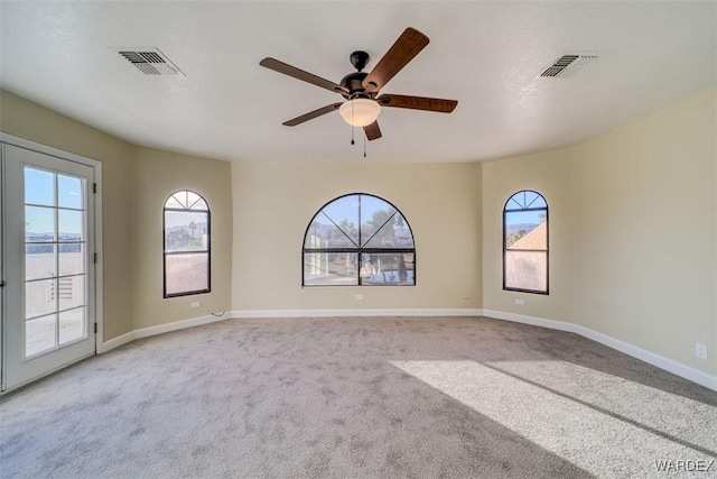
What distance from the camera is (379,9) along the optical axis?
159 centimetres

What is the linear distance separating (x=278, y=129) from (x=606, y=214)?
4.25 meters

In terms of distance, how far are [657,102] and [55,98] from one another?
5733 millimetres

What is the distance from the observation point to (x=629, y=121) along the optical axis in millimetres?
3229

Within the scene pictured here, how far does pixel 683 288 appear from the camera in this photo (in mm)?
2799

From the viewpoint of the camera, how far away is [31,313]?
2.70 m

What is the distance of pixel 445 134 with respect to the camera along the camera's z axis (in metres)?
3.52

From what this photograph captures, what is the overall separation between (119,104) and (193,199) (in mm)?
1903

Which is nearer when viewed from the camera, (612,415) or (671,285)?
(612,415)

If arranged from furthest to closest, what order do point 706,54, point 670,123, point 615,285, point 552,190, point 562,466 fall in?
point 552,190
point 615,285
point 670,123
point 706,54
point 562,466

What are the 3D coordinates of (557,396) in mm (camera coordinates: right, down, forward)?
(1727, 1362, 2453)

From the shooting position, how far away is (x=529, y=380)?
2.72 m

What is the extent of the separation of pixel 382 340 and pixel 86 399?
300cm

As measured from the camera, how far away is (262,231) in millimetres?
4906

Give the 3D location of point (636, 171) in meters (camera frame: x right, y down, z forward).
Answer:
(3.19, -0.78, 3.23)

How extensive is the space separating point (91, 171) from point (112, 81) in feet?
5.27

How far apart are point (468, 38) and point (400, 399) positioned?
2758 mm

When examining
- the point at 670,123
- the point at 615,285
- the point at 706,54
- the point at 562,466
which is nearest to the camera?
the point at 562,466

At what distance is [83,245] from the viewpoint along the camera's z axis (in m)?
3.25

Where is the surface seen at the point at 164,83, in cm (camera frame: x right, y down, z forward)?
(-161, -129, 235)

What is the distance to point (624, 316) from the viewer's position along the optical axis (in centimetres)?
340

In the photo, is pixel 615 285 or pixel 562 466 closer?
pixel 562 466

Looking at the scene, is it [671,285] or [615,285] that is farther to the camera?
[615,285]
